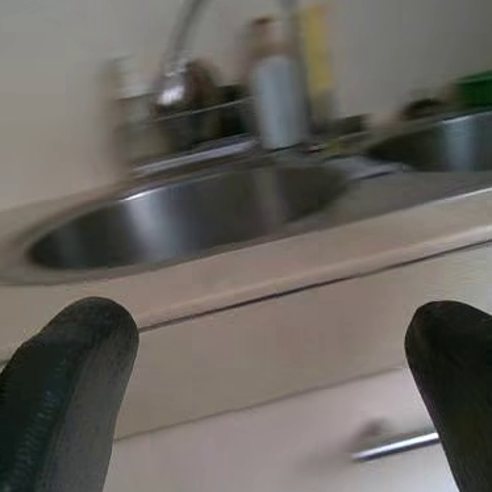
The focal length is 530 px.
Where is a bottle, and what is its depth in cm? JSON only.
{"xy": [276, 88], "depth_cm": 77.4}
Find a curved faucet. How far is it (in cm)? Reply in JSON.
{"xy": [169, 95], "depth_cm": 57.9}
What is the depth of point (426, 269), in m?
0.322
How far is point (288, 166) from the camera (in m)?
0.727
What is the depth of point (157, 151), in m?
0.794
